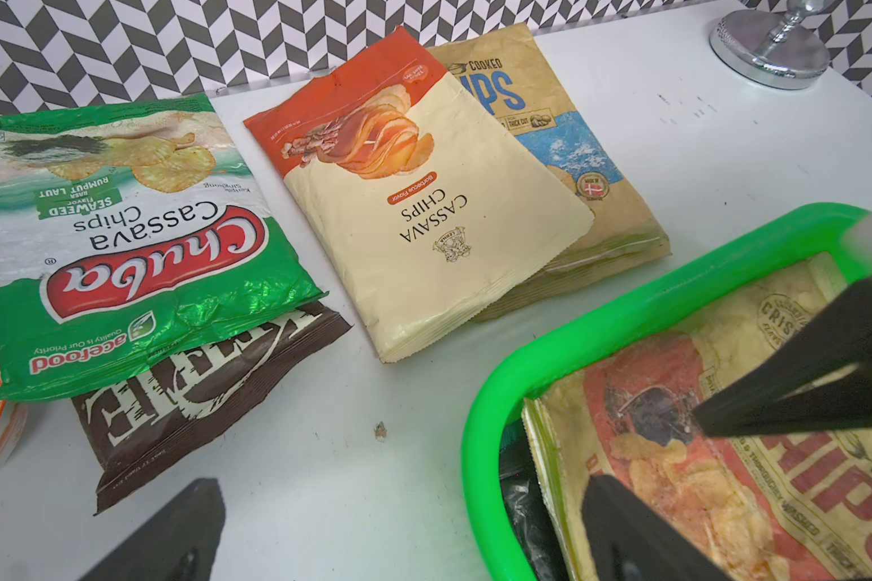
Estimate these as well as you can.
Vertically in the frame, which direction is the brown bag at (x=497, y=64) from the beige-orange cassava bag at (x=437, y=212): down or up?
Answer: Up
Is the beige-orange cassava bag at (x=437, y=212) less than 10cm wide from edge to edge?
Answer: No
